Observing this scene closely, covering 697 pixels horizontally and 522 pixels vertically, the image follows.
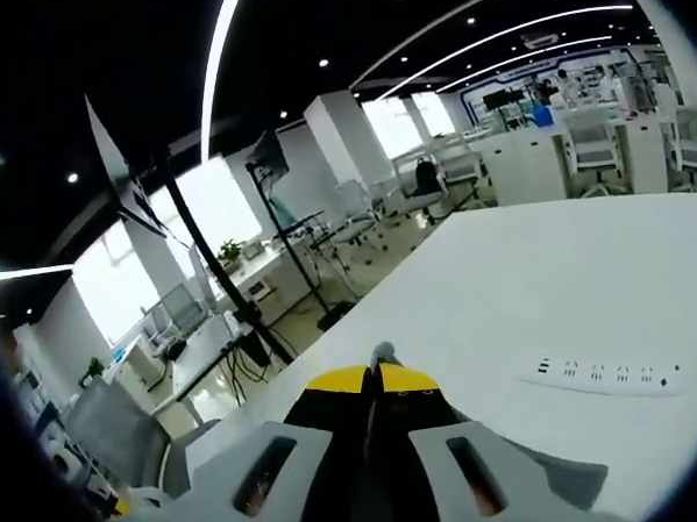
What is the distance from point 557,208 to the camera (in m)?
0.517

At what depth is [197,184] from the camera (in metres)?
3.848

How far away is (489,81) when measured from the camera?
4.243m

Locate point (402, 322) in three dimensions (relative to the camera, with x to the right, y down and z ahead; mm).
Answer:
(112, 131, 503)

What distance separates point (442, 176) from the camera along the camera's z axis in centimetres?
232.0

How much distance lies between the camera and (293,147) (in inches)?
179.98

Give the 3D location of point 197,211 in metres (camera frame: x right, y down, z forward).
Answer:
(-2.799, -0.892, 3.864)

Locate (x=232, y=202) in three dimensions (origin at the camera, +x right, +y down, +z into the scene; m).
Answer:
(-2.209, -1.077, 4.207)

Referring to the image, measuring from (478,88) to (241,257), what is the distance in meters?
6.646

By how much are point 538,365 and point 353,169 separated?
4214mm

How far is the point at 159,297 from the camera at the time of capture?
11.399 feet

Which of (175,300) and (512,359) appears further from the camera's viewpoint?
(175,300)

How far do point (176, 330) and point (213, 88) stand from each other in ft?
10.665

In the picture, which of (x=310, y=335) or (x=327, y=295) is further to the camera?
(x=327, y=295)

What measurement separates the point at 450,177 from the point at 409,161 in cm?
54.2

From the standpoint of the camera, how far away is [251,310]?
0.705m

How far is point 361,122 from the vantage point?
4059 millimetres

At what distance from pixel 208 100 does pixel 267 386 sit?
2.920 m

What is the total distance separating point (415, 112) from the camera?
530.7cm

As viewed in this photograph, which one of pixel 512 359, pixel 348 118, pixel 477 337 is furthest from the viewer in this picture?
pixel 348 118

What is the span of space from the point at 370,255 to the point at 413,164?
1254 mm

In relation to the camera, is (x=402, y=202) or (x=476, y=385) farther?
(x=402, y=202)

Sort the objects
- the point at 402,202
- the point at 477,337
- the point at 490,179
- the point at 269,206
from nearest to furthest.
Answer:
the point at 477,337 → the point at 269,206 → the point at 490,179 → the point at 402,202
